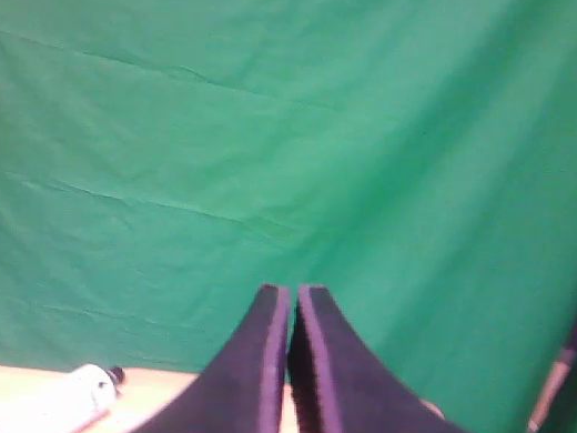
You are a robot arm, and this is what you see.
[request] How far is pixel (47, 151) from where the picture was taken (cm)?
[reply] 92.9 centimeters
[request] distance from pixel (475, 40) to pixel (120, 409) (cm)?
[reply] 72.4 centimeters
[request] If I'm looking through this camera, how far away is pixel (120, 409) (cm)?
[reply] 76.6 centimeters
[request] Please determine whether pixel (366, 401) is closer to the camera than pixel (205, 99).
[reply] Yes
